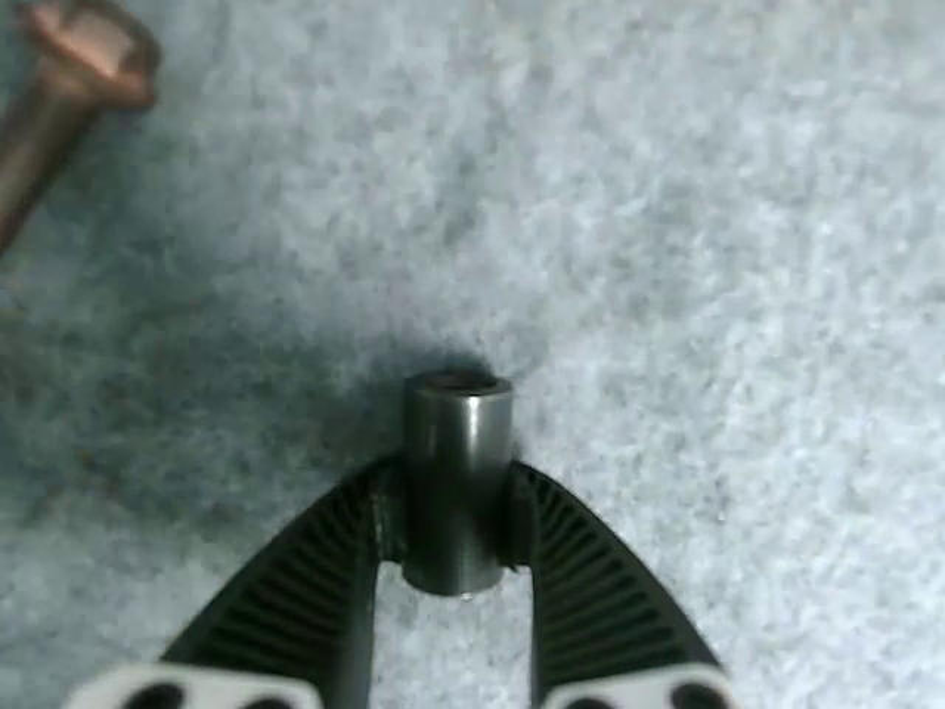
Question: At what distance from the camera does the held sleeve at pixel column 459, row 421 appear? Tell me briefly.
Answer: I'd say 101 mm.

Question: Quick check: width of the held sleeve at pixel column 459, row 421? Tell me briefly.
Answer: I'd say 16 mm.

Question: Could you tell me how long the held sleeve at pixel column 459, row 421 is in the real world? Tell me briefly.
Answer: I'd guess 37 mm.

